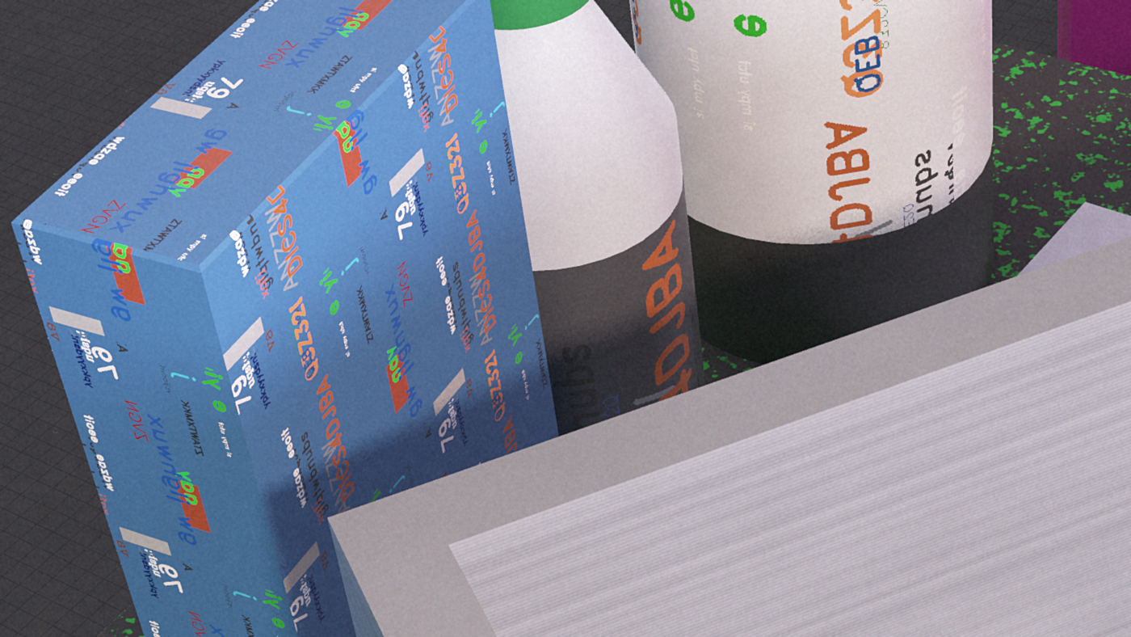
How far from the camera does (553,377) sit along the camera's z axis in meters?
0.519

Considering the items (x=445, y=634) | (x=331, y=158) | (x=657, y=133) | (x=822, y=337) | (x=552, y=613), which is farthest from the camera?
(x=822, y=337)

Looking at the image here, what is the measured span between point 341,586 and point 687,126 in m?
0.190

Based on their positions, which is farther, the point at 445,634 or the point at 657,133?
the point at 657,133

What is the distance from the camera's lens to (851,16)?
54.6 centimetres

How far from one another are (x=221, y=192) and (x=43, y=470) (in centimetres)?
172.9

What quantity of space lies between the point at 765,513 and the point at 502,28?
0.164 meters

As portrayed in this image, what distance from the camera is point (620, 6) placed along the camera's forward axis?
254.7cm

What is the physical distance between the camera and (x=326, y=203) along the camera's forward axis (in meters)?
0.399

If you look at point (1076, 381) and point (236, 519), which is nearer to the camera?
point (1076, 381)

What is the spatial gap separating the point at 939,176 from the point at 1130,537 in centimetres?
21.5

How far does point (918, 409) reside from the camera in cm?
34.7

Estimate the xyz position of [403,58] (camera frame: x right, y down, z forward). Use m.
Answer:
(-0.028, -0.044, 0.413)

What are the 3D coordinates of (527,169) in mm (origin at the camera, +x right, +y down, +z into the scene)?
(-8, -30, 490)

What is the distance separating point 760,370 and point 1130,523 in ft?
0.237

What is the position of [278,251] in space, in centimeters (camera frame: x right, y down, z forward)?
(-4.6, -1.1, 38.9)

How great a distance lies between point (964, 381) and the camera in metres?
0.347

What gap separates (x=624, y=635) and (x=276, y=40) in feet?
0.437

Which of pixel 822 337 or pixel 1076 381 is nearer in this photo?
pixel 1076 381

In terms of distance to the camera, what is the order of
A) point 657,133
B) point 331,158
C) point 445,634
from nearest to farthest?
point 445,634 → point 331,158 → point 657,133

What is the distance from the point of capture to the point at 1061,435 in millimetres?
361

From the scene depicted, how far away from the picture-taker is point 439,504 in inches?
13.15

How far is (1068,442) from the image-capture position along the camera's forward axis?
363 mm
